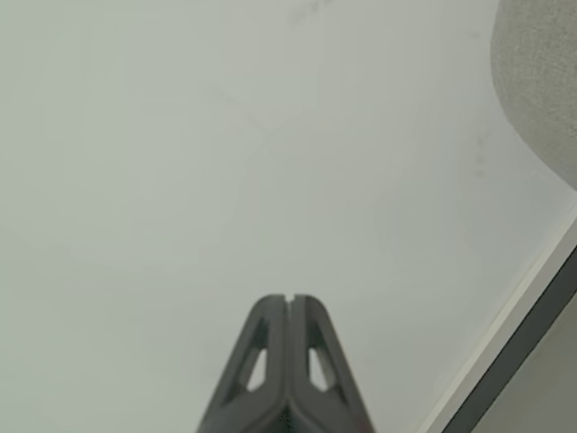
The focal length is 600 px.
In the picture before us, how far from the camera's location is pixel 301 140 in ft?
2.004

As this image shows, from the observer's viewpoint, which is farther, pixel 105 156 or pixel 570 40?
pixel 105 156

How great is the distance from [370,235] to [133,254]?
0.866 feet

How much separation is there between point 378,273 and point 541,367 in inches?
10.11

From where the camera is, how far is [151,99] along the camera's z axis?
58.2 cm

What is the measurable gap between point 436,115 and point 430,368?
33.2 cm

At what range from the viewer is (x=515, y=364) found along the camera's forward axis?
749 mm

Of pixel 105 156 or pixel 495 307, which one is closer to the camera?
pixel 105 156

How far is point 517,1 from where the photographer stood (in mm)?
396

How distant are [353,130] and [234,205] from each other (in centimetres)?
14.8

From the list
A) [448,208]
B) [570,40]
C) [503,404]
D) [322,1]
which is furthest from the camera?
[503,404]

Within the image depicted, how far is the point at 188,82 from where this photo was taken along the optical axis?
579 mm

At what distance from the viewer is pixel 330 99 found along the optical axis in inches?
23.44

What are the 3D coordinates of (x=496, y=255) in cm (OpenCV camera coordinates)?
(24.2, 4.6, 68.7)

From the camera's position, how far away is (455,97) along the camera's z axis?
23.81 inches

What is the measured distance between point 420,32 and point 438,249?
9.43 inches

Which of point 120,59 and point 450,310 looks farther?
point 450,310

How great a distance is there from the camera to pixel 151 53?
0.566 m

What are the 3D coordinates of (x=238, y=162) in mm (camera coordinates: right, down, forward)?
(-53, -54, 616)

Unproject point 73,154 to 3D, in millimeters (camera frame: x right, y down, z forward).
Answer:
(-217, -61, 598)

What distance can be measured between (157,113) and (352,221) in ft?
0.767

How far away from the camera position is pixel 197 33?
56.2cm

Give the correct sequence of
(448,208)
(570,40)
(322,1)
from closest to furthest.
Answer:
(570,40)
(322,1)
(448,208)
